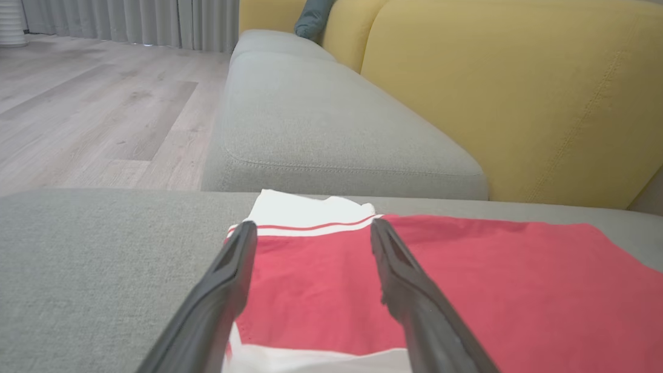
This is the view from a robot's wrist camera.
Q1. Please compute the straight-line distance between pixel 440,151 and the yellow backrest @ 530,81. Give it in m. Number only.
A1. 0.216

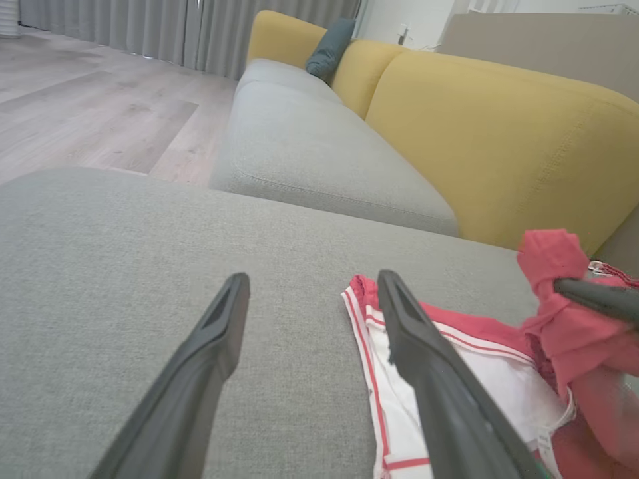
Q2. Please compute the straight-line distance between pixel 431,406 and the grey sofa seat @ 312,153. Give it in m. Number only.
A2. 0.708

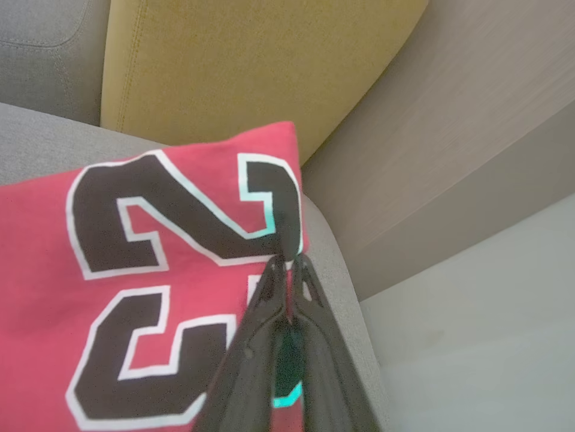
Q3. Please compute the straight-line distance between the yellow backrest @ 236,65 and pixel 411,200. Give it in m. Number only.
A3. 0.260

